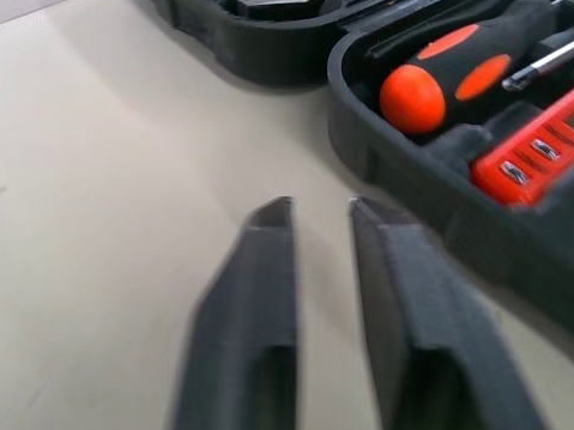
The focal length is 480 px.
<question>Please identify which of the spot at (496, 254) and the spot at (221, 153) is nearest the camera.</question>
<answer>the spot at (496, 254)</answer>
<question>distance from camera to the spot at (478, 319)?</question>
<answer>6.7 centimetres</answer>
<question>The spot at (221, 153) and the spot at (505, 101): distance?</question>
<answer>9.8 centimetres</answer>
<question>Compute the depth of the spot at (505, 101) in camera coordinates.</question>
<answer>15.8 centimetres</answer>
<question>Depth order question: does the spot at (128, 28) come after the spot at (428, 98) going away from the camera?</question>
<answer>yes</answer>
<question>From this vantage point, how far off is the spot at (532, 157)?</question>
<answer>12.8 centimetres</answer>
